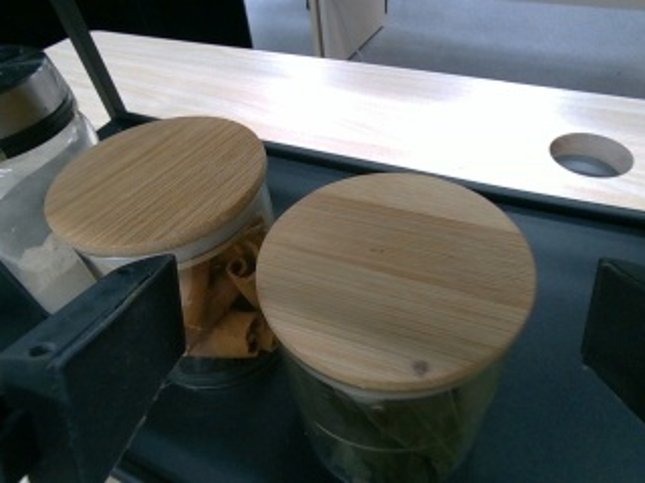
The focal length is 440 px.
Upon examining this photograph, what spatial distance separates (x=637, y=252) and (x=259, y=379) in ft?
0.83

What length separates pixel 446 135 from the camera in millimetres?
420

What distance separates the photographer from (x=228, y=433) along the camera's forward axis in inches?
8.61

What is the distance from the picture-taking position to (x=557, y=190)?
34.4 cm

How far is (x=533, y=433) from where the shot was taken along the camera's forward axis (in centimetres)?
20.8

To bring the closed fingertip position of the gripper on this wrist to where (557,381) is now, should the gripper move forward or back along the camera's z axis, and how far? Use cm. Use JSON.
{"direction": "forward", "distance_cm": 11.4}

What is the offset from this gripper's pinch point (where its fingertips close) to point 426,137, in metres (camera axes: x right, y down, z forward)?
(0.087, -0.107, 0.307)

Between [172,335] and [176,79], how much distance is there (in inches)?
20.64

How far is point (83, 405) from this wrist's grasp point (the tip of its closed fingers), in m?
0.07

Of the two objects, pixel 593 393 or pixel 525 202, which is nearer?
pixel 593 393

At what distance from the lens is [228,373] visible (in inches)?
9.18

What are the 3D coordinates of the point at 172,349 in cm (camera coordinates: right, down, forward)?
(-3.0, 2.2, 9.0)

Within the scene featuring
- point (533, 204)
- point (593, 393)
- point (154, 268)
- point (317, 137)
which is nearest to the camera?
point (154, 268)

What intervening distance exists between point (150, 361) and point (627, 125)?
0.47m

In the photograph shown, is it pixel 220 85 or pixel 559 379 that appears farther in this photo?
pixel 220 85

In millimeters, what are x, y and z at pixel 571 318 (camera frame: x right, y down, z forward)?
(147, 46, 251)

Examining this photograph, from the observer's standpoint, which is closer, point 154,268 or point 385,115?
point 154,268

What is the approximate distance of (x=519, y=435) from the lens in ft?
0.68

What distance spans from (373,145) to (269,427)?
0.921ft

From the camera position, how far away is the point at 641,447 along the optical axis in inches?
7.80

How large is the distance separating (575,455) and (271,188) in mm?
272

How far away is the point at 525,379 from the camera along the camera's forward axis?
22.8cm

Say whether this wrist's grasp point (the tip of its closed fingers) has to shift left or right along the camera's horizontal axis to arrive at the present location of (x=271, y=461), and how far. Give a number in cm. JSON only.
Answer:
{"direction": "left", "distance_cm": 3.8}

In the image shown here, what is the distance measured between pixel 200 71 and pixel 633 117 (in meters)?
0.49

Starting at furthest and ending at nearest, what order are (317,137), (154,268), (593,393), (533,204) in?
(317,137) > (533,204) > (593,393) > (154,268)

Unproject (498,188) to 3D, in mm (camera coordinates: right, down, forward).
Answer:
(135, -41, 329)

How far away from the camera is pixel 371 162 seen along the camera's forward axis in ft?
1.20
